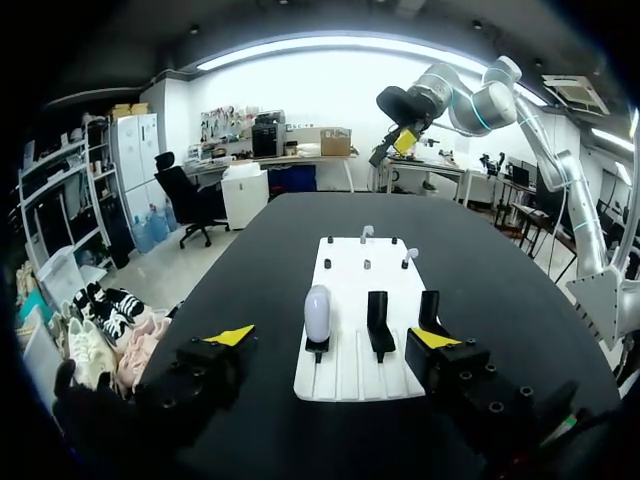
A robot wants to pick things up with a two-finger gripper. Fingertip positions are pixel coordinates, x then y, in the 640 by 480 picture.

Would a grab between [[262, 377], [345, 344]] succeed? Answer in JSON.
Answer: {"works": false, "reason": "slips"}

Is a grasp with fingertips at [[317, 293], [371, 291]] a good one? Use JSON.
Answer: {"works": false, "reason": "slips"}

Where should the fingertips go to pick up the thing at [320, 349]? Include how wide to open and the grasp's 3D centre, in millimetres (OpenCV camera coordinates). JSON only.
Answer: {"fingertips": [[295, 321], [342, 322]], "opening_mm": 44, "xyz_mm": [-15, 66, 191]}

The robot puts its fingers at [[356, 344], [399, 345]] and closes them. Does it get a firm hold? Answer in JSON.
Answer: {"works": true}

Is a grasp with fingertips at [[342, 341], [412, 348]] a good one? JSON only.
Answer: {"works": true}

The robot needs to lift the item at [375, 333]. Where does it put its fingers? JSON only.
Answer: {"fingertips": [[355, 333], [396, 332]]}

